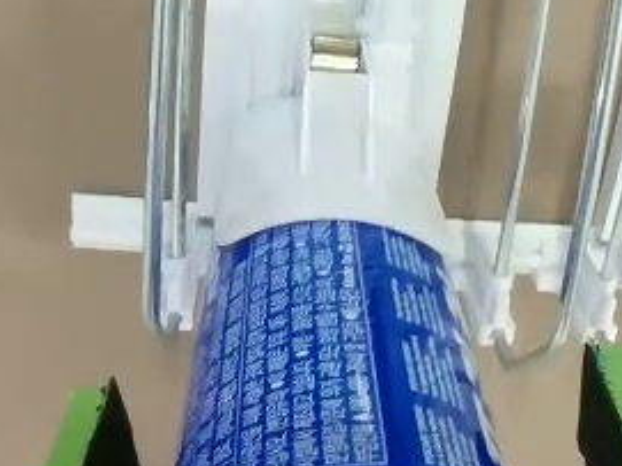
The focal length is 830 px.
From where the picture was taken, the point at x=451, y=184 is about 9 inches away.
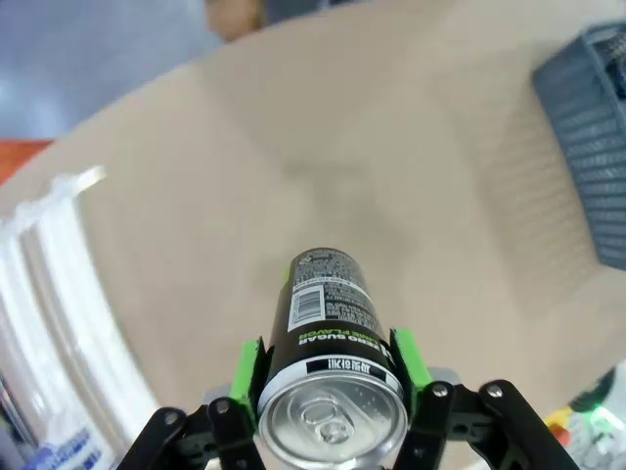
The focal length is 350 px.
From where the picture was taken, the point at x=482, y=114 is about 14 inches away.
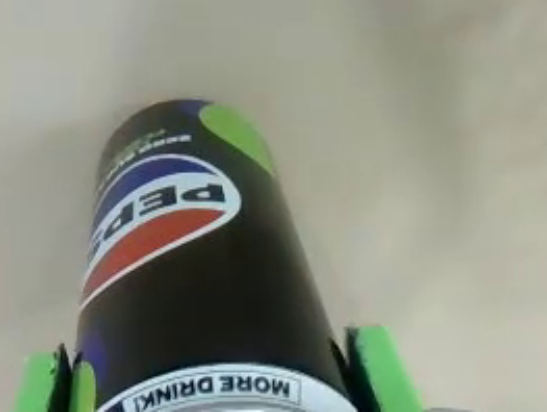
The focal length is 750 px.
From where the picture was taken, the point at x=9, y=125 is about 9 inches away.
